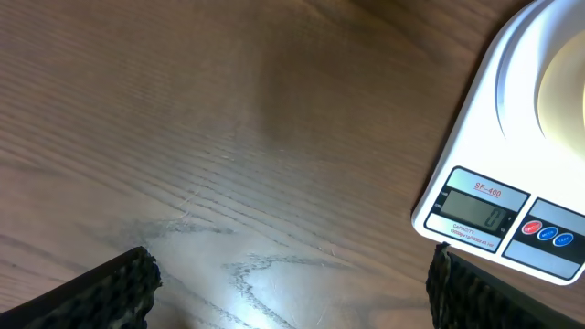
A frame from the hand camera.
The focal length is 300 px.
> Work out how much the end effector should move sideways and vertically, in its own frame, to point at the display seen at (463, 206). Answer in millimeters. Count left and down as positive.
(-132, 58)
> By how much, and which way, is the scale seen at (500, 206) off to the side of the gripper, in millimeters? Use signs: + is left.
-161
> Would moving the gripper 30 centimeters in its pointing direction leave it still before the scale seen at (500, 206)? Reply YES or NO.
NO
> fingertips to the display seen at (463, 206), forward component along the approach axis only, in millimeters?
121
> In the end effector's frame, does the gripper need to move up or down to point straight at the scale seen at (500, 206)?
down
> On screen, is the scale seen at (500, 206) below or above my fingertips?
above
